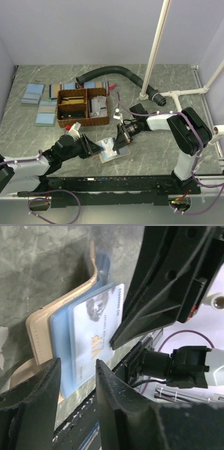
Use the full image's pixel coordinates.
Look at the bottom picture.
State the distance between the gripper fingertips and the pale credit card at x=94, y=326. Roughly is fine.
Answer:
Measured from the fingertips, the pale credit card at x=94, y=326 is 3 cm away.
